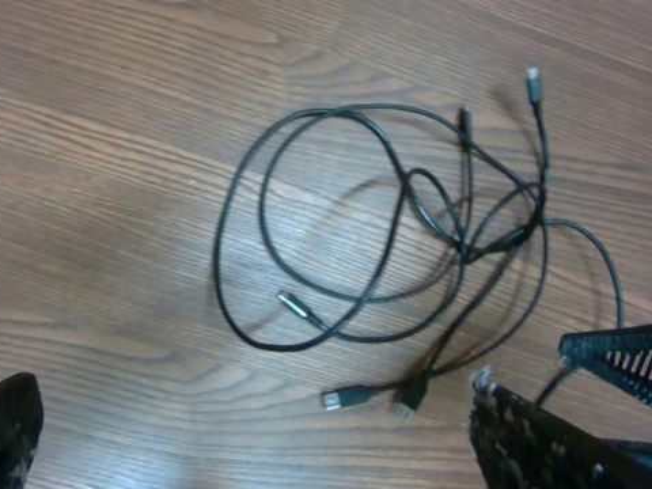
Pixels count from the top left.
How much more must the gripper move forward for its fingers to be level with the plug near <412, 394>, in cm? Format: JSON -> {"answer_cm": 21.2}
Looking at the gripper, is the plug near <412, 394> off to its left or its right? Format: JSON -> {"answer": "right"}
